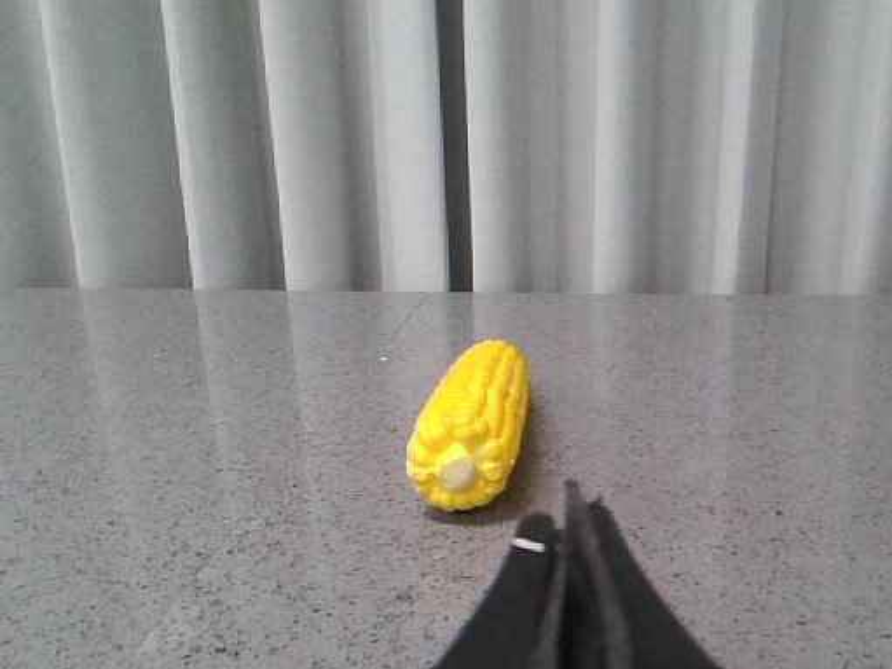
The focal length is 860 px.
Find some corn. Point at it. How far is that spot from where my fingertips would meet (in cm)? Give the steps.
Where the fingertips would meet: pixel (575, 577), depth ≈ 11.7 cm
Corn: pixel (463, 448), depth ≈ 36.1 cm
Forward = object depth − fingertip depth = 36.1 − 11.7 = 24.4 cm
Right of the fingertips ≈ -4.1 cm
Down from the fingertips ≈ 1.3 cm
Straight-line distance = √(forward² + right² + down²) = √(24.4² + (-4.1)² + 1.3²) = 24.8 cm
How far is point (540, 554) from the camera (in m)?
0.099
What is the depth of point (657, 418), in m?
0.488
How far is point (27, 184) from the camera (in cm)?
80.2
